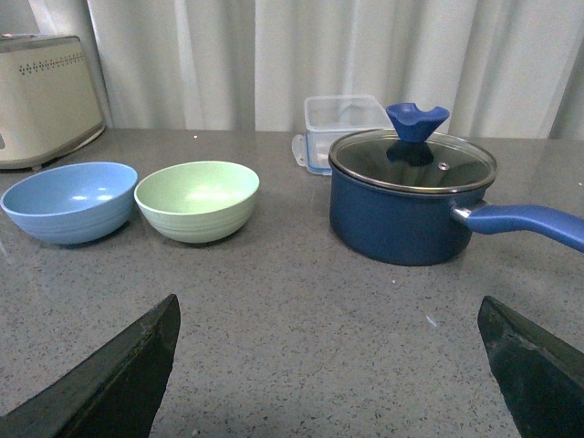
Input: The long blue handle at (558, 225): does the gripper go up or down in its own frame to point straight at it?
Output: You'd move down.
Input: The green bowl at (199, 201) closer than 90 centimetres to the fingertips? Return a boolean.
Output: true
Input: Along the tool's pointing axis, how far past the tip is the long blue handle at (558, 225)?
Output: About 14.5 centimetres.
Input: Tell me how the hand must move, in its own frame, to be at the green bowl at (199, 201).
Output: Shift 12.6 centimetres left, 13.5 centimetres down and 33.4 centimetres forward.
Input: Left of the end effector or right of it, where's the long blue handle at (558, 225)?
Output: My answer: right.
